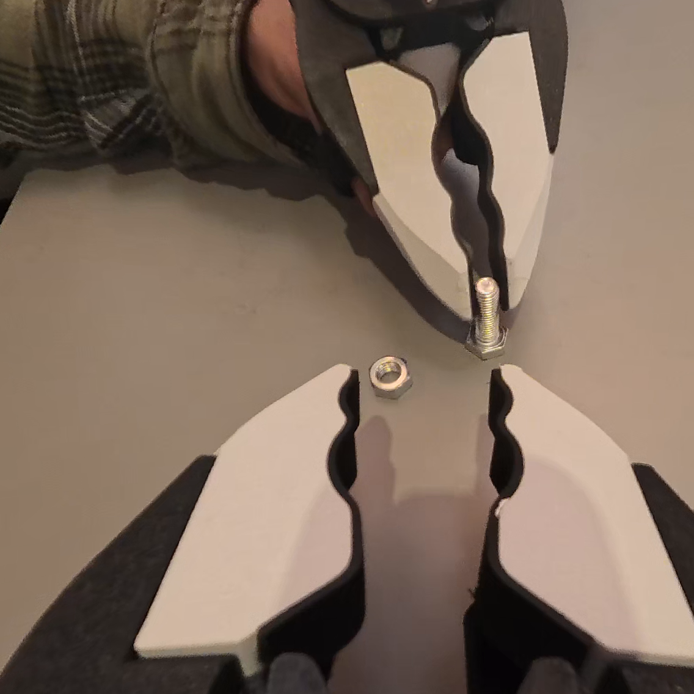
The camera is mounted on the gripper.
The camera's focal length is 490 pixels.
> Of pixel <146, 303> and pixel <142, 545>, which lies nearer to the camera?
pixel <142, 545>
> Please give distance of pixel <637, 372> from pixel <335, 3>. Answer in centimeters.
16.9
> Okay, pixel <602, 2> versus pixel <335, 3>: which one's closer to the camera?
pixel <335, 3>
